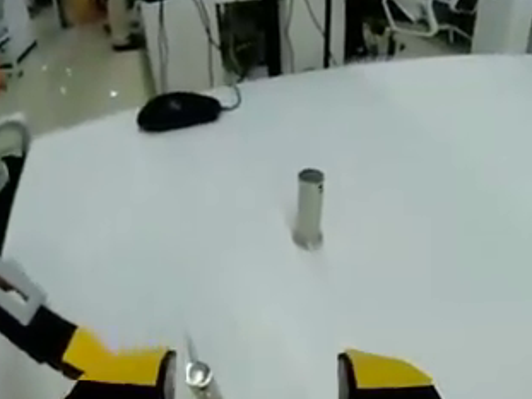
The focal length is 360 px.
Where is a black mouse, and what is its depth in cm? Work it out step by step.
Pixel: (180, 110)
Edges: (139, 112), (219, 112)
Size in pixels = 219 - 139 = 80 px
Real size ≈ 10.4 cm
Distance = focal length * real size / size in pixels = 360 * 10.4 / 80 = 46.8 cm
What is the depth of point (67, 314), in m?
0.250
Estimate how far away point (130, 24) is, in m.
3.293
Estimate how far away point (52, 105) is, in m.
2.435
